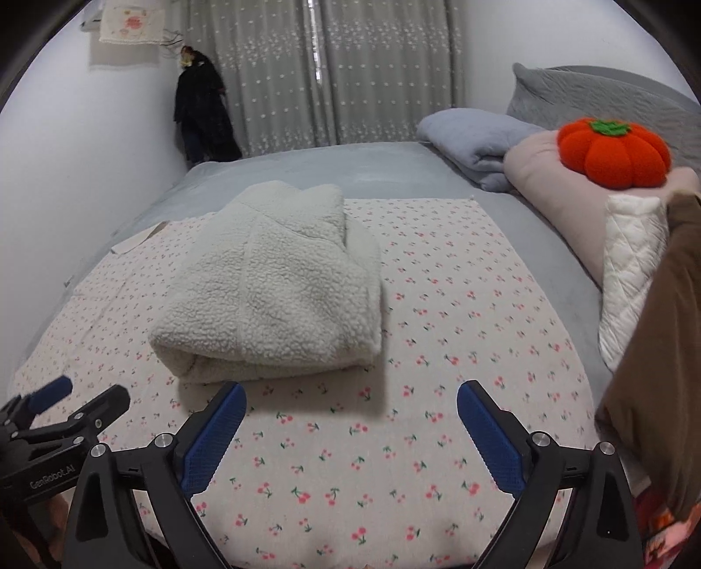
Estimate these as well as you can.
Would you say the surface at (199, 121) is behind the surface at (323, 414), depth-wise, from the camera's view? yes
Ranking the surface at (407, 456) and the surface at (338, 402) by distance from the camera, which comes out farther? The surface at (338, 402) sits farther back.
What's the distance to the surface at (408, 450) from the camera position in centimeters? Close to 20.1cm.
What distance is the surface at (463, 367) from the camera at in centimeters? Approximately 25.3cm.
